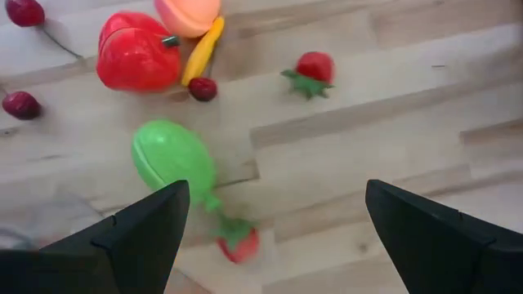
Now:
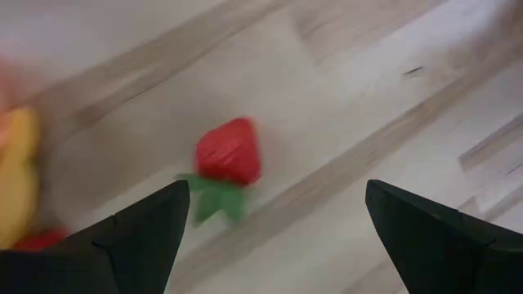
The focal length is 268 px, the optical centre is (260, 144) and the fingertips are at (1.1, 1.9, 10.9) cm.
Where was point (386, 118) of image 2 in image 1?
[412, 89]
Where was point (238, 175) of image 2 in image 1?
[317, 75]
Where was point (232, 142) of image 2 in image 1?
[317, 60]
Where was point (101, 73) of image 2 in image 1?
[262, 14]
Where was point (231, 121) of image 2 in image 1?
[319, 52]
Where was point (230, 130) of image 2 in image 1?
[317, 55]
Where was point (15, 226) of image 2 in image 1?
[196, 70]
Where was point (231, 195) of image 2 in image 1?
[313, 84]
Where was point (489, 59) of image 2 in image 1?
[494, 75]
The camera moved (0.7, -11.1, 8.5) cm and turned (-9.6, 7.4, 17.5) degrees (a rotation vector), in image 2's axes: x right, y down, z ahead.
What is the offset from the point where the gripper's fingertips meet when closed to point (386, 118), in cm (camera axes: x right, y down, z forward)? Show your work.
In image 1: (412, 89)
Lens distortion: small
With the camera's turn undone = (412, 89) rotated by (9.6, -7.4, -17.5) degrees = (348, 6)
Disparity in y = 6 - 118 = -112 px
Pixels from centre = 6 - 144 = -138 px
Depth = (focal length * move down - pixels from centre * move ahead) / disparity = (268 * (-11.1) - (-138) * 8.5) / (-112) = (-2974.8 - (-1173)) / (-112) = -1801.8 / (-112) = 16.1 cm
Right of the camera = (x - centre x) * depth / focal length = (386 - 260) * 16.1 / 268 = 7.6 cm
Down from the camera = (y - centre y) * depth / focal length = (118 - 144) * 16.1 / 268 = -1.6 cm
Offset = (right, down, depth) - fingertips = (7.6, -1.6, 16.1) - (1.1, 1.9, 10.9) = (6.5, -3.5, 5.2) cm
If I closed now, would that point be between the fingertips? no
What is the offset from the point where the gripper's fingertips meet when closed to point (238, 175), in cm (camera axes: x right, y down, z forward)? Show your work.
In image 1: (317, 75)
Lens distortion: small
With the camera's turn undone = (317, 75) rotated by (9.6, -7.4, -17.5) degrees = (253, 17)
Disparity in y = 17 - 175 = -158 px
Pixels from centre = 17 - 144 = -127 px
Depth = (focal length * move down - pixels from centre * move ahead) / disparity = (268 * (-11.1) - (-127) * 8.5) / (-158) = (-2974.8 - (-1079.5)) / (-158) = -1895.3 / (-158) = 12.0 cm
Right of the camera = (x - centre x) * depth / focal length = (238 - 260) * 12.0 / 268 = -1.0 cm
Down from the camera = (y - centre y) * depth / focal length = (175 - 144) * 12.0 / 268 = 1.4 cm
Offset = (right, down, depth) - fingertips = (-1.0, 1.4, 12.0) - (1.1, 1.9, 10.9) = (-2.1, -0.5, 1.1) cm
If I closed now, would that point be between the fingertips? maybe
